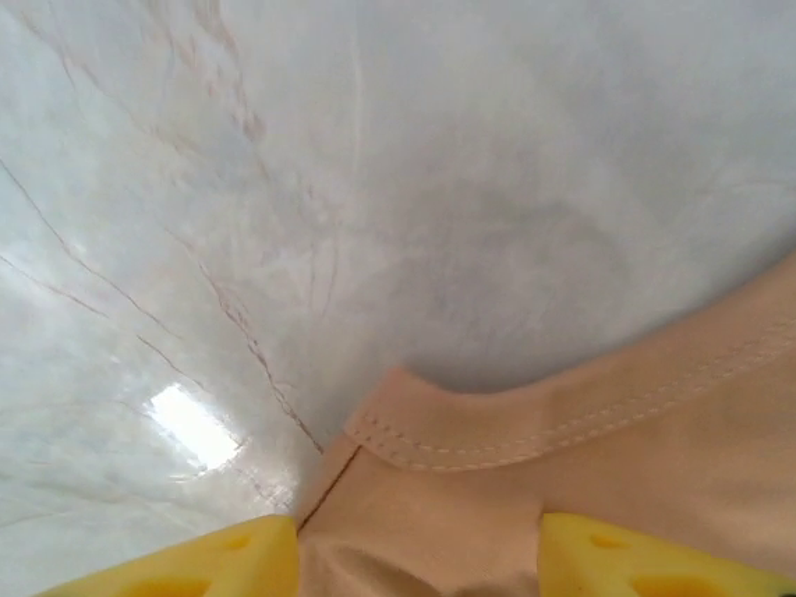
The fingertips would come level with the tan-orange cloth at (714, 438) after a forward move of 0.4 inches.
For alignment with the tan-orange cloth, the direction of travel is right.
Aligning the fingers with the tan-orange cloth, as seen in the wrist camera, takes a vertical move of 0.5 inches up.
